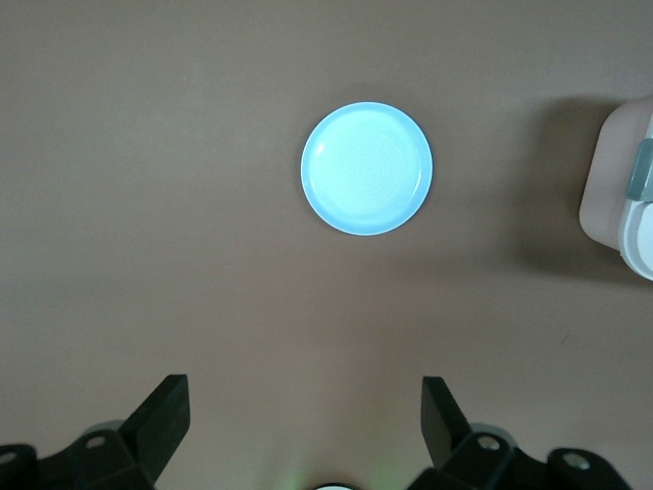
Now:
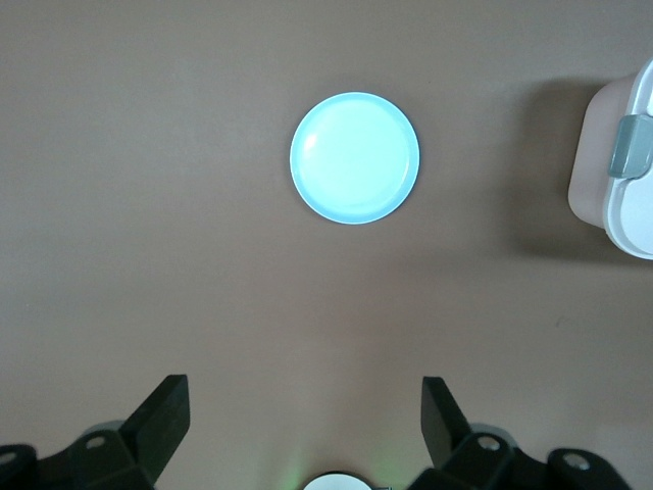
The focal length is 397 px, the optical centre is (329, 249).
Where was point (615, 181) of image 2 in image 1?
[633, 203]
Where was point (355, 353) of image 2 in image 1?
[359, 365]
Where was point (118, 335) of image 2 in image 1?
[118, 339]
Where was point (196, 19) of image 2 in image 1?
[210, 22]
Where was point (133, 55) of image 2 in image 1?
[144, 56]
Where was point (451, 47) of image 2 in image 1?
[468, 60]
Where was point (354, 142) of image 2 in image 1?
[366, 152]
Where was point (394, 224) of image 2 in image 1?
[403, 236]
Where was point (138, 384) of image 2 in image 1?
[136, 389]
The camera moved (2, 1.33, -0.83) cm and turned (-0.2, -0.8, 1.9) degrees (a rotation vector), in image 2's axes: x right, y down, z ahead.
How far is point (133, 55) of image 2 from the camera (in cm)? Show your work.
In image 1: (144, 56)
Lens distortion: small
With the camera's turn undone = (144, 56) rotated by (0.2, 0.8, -1.9) degrees = (144, 62)
Disparity in x = 144 - 133 = 11 px
Pixels from centre = 144 - 329 = -185 px
Depth = (focal length · move right - pixels from centre · move ahead) / disparity = (397 · 2 - (-185) · (-0.83)) / 11 = (794 - 153.55) / 11 = 640.45 / 11 = 58.2 cm
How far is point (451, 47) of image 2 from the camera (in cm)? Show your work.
In image 1: (468, 60)
Lens distortion: small
With the camera's turn undone = (468, 60) rotated by (0.2, 0.8, -1.9) degrees = (468, 53)
Disparity in x = 468 - 451 = 17 px
Pixels from centre = 468 - 329 = 139 px
Depth = (focal length · move right - pixels from centre · move ahead) / disparity = (397 · 2 - 139 · (-0.83)) / 17 = (794 - (-115.37)) / 17 = 909.37 / 17 = 53.5 cm
